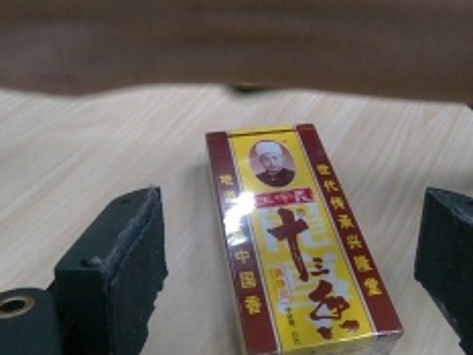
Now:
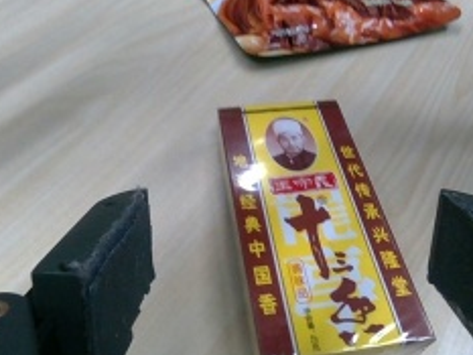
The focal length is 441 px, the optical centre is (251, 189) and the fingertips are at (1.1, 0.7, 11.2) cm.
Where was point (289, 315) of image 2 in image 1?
[272, 314]
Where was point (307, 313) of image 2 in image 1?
[288, 312]
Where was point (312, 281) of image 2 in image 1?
[292, 283]
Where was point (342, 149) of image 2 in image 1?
[318, 166]
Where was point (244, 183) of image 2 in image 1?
[230, 199]
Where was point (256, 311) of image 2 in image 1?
[243, 311]
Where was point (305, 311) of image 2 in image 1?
[286, 310]
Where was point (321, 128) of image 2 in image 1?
[299, 149]
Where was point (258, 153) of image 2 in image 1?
[243, 172]
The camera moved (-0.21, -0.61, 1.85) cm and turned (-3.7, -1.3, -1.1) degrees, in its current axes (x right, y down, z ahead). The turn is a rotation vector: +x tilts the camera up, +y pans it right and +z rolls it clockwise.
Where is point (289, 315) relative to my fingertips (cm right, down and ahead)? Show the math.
Match in image 1: (272, 314)
Lens distortion: small
With the camera's turn undone = (272, 314) rotated by (3.7, 1.3, 1.1) degrees = (280, 284)
Parallax in y = 284 - 315 = -31 px
Pixels from centre = 284 - 189 = 95 px
Depth = (focal length × move down - pixels from centre × move ahead) / parallax = (441 × (-0.61) - 95 × 1.85) / (-31) = (-269.01 - 175.75) / (-31) = -444.76 / (-31) = 14.3 cm
Right of the camera = (x - centre x) × depth / focal length = (289 - 251) × 14.3 / 441 = 1.2 cm
Down from the camera = (y - centre y) × depth / focal length = (315 - 189) × 14.3 / 441 = 4.1 cm
From the fingertips = (right, down, depth) - fingertips = (1.2, 4.1, 14.3) - (1.1, 0.7, 11.2) = (0.1, 3.4, 3.1) cm
If I closed now, would that point be between the fingertips? no
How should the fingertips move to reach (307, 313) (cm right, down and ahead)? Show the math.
Match in image 1: (288, 312)
Lens distortion: small
With the camera's turn undone = (288, 312) rotated by (3.7, 1.3, 1.1) degrees = (295, 283)
Parallax in y = 283 - 313 = -30 px
Pixels from centre = 283 - 189 = 94 px
Depth = (focal length × move down - pixels from centre × move ahead) / parallax = (441 × (-0.61) - 94 × 1.85) / (-30) = (-269.01 - 173.9) / (-30) = -442.91 / (-30) = 14.8 cm
Right of the camera = (x - centre x) × depth / focal length = (307 - 251) × 14.8 / 441 = 1.9 cm
Down from the camera = (y - centre y) × depth / focal length = (313 - 189) × 14.8 / 441 = 4.2 cm
From the fingertips = (right, down, depth) - fingertips = (1.9, 4.2, 14.8) - (1.1, 0.7, 11.2) = (0.8, 3.5, 3.6) cm
If I closed now, would that point be between the fingertips? no
